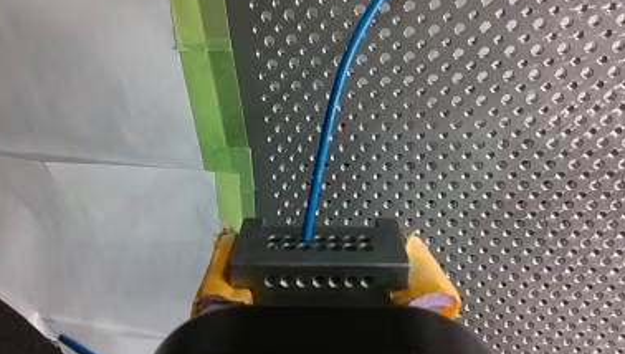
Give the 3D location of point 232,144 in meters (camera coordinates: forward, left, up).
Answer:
(0.486, 0.078, 0.031)

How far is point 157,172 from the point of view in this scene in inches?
20.34

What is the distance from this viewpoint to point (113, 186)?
1.761 ft

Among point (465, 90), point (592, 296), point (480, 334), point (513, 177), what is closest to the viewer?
point (465, 90)

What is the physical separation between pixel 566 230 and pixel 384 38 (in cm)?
24.6

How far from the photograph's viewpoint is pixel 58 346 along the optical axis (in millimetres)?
695

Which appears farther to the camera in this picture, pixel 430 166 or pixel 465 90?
pixel 430 166

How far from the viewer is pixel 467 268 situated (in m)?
0.500

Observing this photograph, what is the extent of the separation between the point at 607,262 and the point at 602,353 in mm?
111

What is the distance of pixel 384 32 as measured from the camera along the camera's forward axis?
1.377ft

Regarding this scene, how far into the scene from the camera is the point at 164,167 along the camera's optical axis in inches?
20.16

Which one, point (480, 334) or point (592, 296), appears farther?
point (480, 334)

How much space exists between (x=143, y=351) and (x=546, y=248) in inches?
19.62

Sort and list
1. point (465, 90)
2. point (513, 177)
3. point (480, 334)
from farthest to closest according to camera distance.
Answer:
point (480, 334)
point (513, 177)
point (465, 90)

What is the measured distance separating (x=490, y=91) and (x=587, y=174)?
0.387 feet

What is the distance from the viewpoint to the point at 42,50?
1.584 feet

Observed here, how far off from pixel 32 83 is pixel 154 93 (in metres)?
0.133

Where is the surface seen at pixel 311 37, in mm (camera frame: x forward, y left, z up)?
(432, 1, 121)

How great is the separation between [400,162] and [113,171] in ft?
0.983

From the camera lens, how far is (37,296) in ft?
2.139

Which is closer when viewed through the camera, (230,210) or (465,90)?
(465,90)

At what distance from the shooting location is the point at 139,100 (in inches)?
19.05

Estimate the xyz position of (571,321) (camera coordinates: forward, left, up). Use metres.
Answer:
(0.505, -0.263, -0.147)
